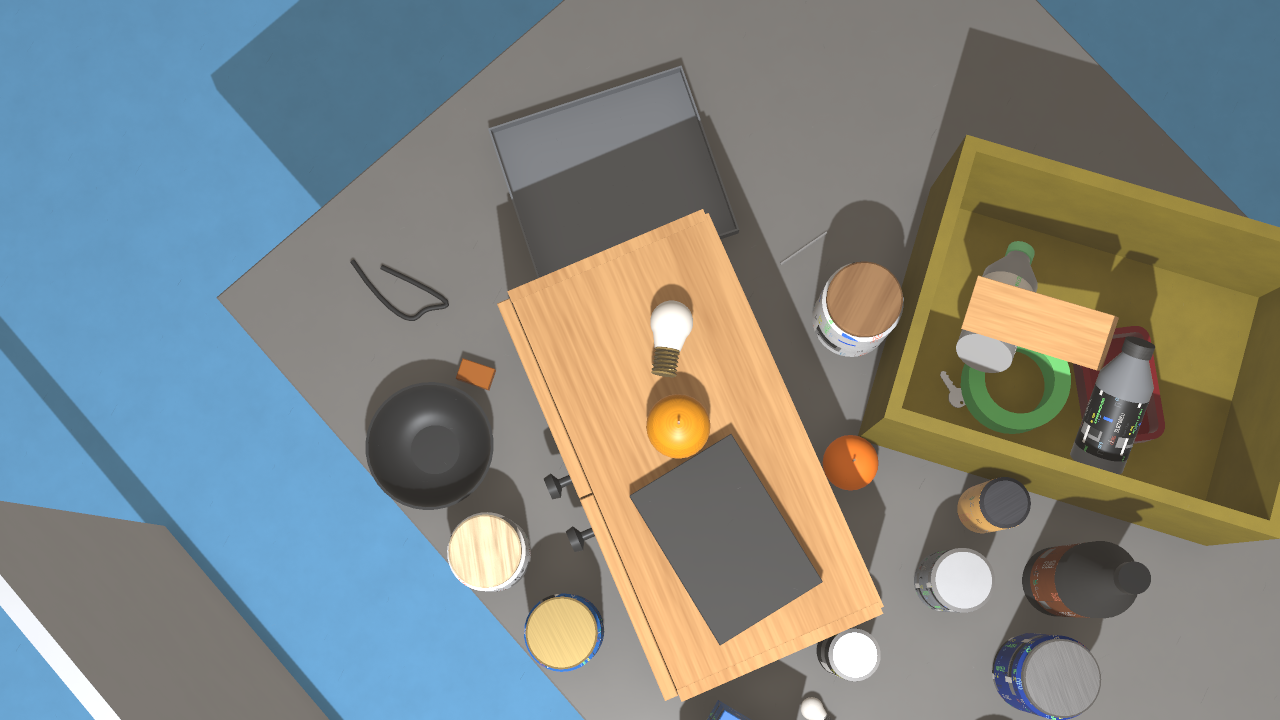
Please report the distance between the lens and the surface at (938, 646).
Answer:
183 centimeters
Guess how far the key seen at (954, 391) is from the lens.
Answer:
186 centimeters
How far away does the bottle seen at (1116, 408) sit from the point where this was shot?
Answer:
166 centimeters
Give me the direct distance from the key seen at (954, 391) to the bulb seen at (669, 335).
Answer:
40 centimeters
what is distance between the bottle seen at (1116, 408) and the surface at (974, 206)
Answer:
32 centimeters
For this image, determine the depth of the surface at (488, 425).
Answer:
181 centimeters
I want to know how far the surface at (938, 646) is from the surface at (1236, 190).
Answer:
120 centimeters
